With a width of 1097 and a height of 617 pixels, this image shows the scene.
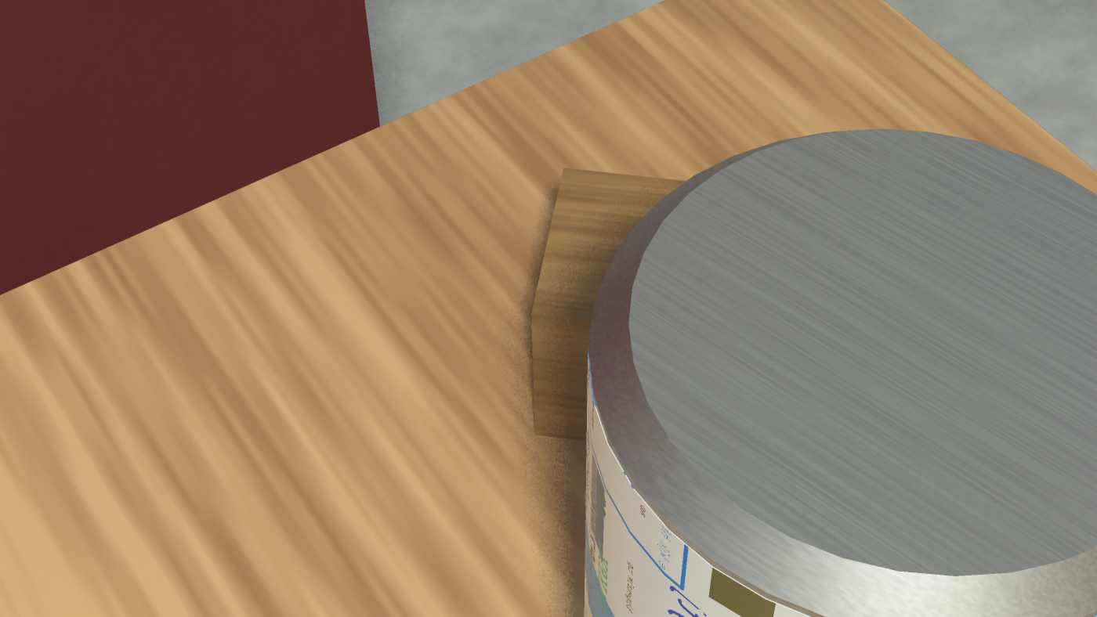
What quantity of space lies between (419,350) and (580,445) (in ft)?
0.13

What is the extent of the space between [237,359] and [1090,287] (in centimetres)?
19.1

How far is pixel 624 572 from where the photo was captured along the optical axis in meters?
0.17

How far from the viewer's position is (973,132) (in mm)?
357

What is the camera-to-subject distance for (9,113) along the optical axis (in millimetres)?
663

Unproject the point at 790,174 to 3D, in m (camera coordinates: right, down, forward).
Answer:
(0.027, -0.015, 0.179)

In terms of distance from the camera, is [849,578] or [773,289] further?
[773,289]

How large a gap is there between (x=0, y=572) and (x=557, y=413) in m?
0.10

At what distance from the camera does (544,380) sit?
11.52 inches

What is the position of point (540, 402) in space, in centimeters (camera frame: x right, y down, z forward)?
(-0.2, 1.7, 29.8)

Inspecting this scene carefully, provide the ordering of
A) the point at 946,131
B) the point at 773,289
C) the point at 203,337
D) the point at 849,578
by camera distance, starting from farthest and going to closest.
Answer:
1. the point at 946,131
2. the point at 203,337
3. the point at 773,289
4. the point at 849,578

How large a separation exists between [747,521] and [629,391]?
0.062 feet

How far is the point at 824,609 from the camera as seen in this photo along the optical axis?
0.15 meters

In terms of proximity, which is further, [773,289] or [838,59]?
[838,59]

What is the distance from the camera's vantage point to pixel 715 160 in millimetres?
353

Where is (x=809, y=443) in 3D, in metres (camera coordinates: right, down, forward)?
(0.025, 0.013, 0.155)

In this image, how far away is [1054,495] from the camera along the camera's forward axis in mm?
151

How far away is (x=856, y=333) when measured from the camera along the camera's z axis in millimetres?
164

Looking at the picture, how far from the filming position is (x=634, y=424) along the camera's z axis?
0.522 feet

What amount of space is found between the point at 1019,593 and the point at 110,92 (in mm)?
597

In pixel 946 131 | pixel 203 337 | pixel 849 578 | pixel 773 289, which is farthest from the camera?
pixel 946 131

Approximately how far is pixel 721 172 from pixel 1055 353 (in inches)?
1.60

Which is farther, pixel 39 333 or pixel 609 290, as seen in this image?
pixel 39 333
